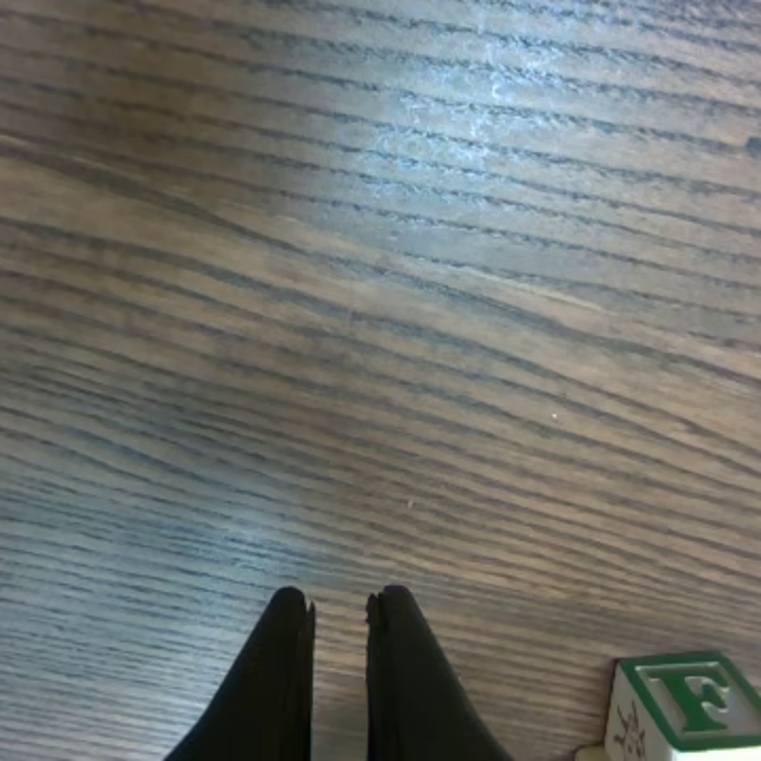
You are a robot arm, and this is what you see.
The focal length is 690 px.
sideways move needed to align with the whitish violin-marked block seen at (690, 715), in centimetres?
8.6 centimetres right

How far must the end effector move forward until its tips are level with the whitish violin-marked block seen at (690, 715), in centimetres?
4.0 centimetres

